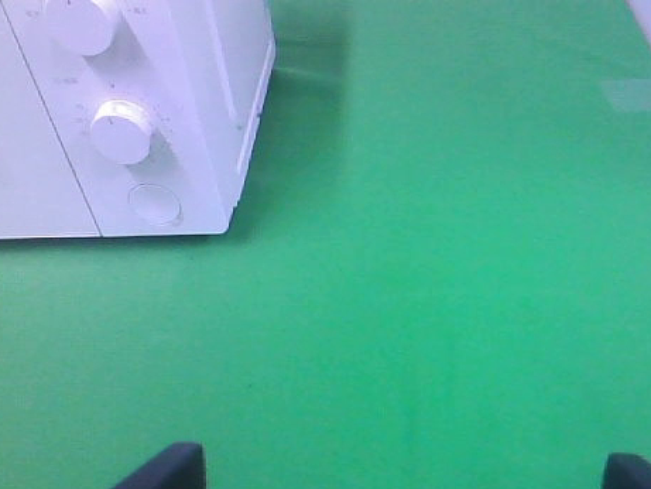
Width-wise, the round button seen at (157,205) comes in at 3.3 centimeters.
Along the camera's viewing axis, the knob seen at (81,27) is 38.4 centimeters out.
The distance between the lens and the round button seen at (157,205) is 49.1 centimeters.
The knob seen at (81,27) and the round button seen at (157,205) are 13.3 centimeters apart.
